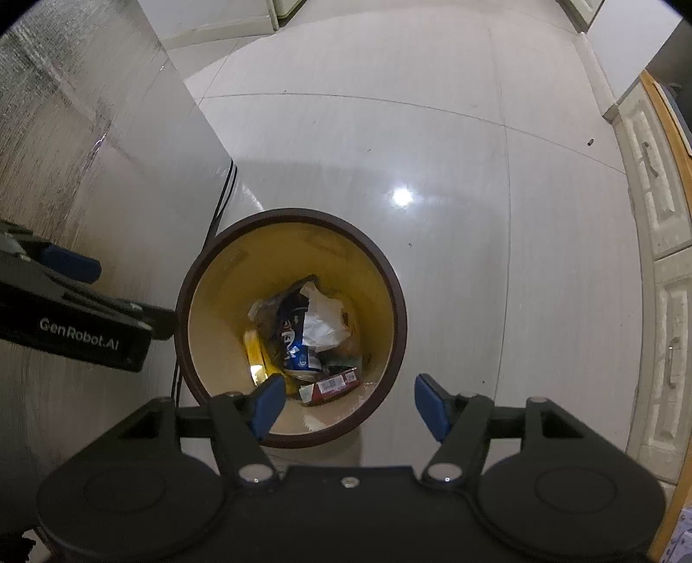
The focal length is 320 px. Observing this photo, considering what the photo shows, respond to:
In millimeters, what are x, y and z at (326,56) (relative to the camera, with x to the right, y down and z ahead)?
(-77, -678, 701)

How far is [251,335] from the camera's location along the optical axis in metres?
0.479

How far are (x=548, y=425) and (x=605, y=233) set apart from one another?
78.1 centimetres

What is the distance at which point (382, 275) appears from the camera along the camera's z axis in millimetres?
330

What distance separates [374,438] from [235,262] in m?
0.383

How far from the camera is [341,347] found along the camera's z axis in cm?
47.2

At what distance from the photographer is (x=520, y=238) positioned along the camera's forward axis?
1.954 ft

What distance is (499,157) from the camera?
630 mm

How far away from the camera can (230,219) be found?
0.621m

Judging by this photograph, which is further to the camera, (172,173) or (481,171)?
(481,171)

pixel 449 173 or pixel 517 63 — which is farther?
pixel 517 63

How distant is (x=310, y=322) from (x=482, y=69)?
840mm

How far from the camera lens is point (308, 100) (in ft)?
2.202

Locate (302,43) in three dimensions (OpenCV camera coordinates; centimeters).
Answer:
(-15.2, -75.6, 71.6)

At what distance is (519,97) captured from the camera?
0.664m

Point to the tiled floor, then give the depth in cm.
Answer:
(454, 152), 63.3 cm

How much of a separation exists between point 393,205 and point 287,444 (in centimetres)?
48.0
